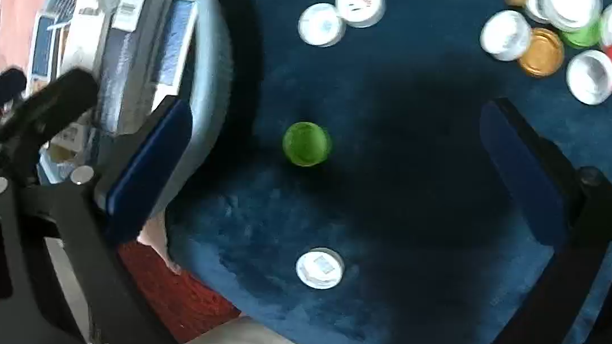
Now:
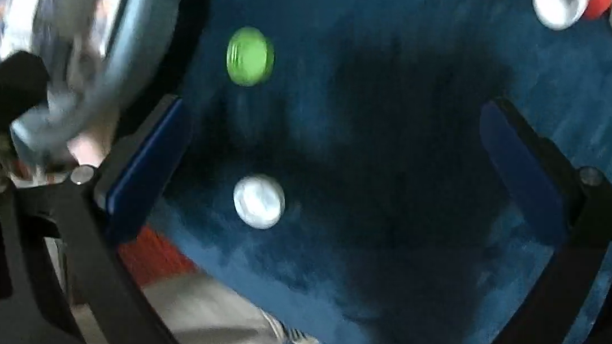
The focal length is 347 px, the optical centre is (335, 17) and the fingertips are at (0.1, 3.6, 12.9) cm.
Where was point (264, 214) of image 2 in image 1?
[323, 276]
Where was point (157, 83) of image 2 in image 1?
[210, 165]
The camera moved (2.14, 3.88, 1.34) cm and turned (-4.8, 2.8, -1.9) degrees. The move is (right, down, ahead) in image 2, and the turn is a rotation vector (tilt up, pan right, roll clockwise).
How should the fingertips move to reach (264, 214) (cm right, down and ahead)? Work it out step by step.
Same point in image 1: (323, 276)
Lens distortion: too large to triangulate
Depth: about 18.9 cm
Right of the camera: about -4.4 cm
Down from the camera: about 12.3 cm
From the fingertips = (right, down, depth) - fingertips = (-4.4, 12.3, 18.9) - (0.1, 3.6, 12.9) = (-4.5, 8.7, 6.0) cm
Is that point where the fingertips would close? no
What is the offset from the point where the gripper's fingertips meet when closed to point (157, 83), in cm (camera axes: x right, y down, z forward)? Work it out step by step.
Same point in image 1: (210, 165)
Lens distortion: too large to triangulate
Depth: about 23.4 cm
Right of the camera: about -13.4 cm
Down from the camera: about 5.0 cm
From the fingertips = (right, down, depth) - fingertips = (-13.4, 5.0, 23.4) - (0.1, 3.6, 12.9) = (-13.5, 1.4, 10.5) cm
Is that point where the fingertips would close? no
